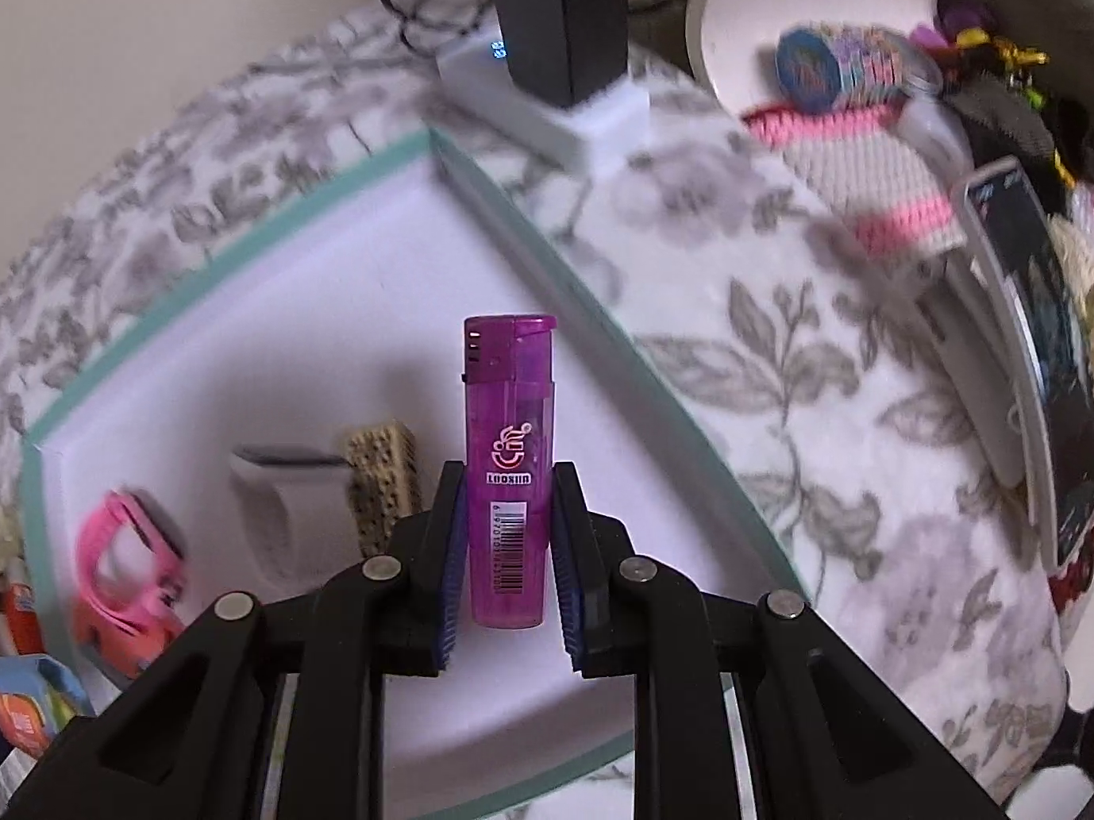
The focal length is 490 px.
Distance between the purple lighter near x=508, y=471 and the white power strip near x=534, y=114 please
16.1 centimeters
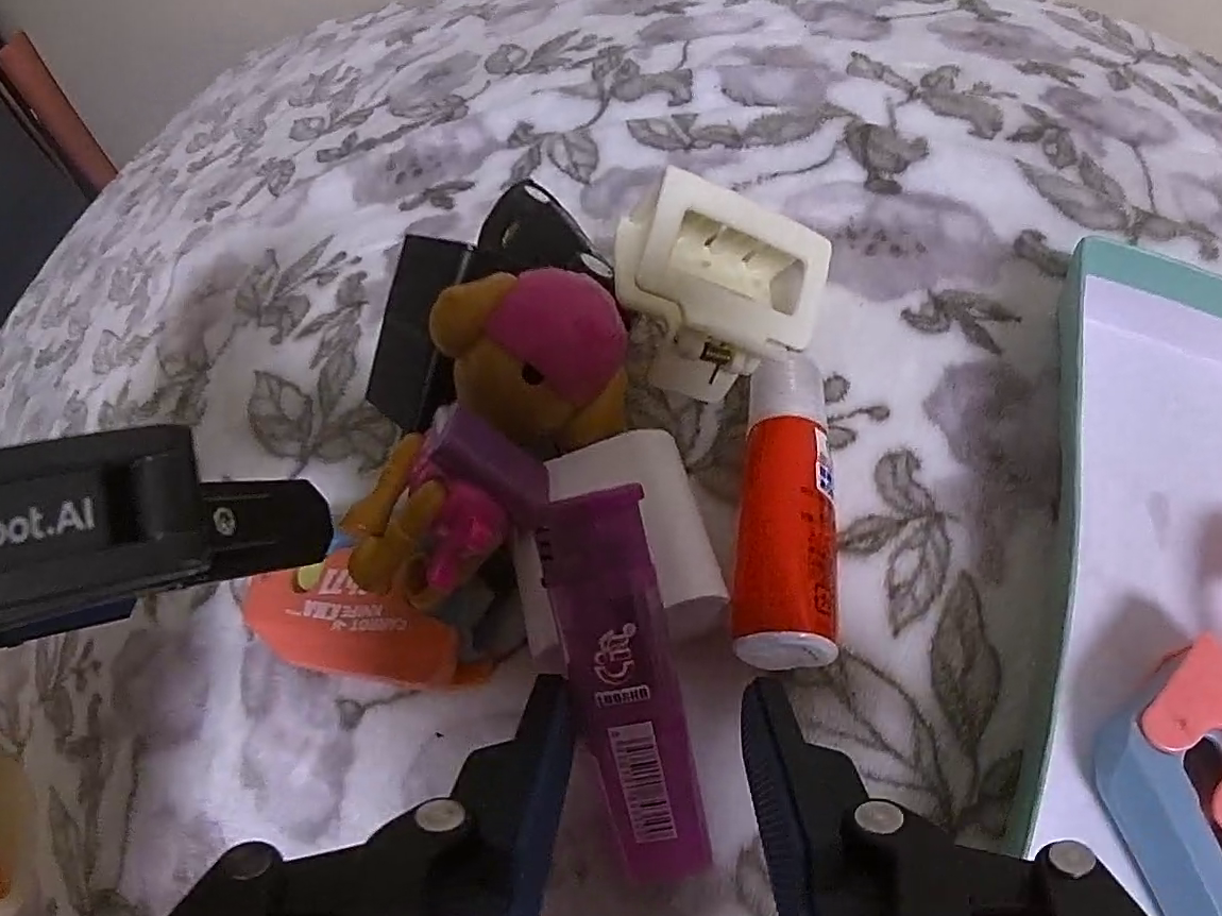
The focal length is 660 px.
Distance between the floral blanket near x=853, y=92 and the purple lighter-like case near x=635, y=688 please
24.0 centimeters
